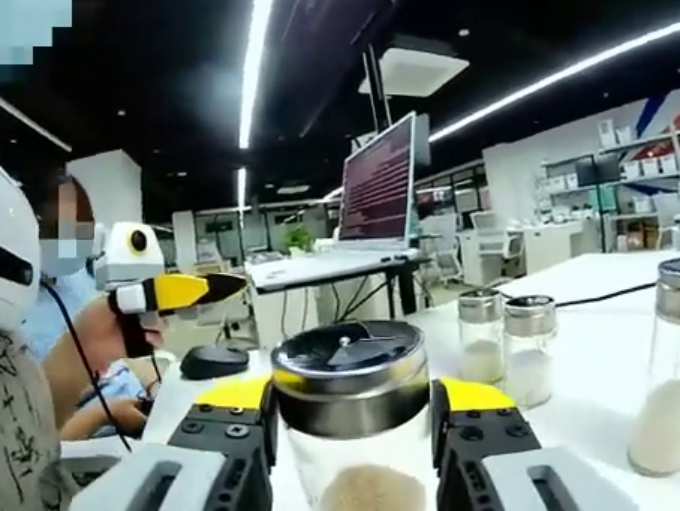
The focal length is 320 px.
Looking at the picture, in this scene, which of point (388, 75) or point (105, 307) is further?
point (388, 75)

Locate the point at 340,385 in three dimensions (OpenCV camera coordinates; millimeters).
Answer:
(0, 37, 84)

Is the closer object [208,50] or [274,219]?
[208,50]

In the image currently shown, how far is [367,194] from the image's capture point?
670mm

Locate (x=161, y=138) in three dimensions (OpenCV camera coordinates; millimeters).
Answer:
(-2653, -1659, 3845)

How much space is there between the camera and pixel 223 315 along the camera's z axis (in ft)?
7.804

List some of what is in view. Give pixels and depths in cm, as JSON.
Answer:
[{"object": "laptop", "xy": [378, 186], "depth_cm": 62.2}, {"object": "seasoning bottle", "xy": [351, 456], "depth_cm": 8.3}]

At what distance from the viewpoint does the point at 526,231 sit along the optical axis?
3.005m

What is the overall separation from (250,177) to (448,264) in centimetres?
381.5

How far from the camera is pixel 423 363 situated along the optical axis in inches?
3.72

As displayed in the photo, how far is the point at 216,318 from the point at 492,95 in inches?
165.59

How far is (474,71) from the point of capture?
9.540ft

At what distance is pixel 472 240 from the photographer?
3678mm

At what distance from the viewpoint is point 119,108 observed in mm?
2769

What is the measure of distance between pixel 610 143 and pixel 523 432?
556.3cm

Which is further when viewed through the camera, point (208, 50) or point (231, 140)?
point (231, 140)

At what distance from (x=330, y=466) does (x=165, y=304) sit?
0.195 m

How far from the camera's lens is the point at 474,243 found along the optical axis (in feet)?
12.029
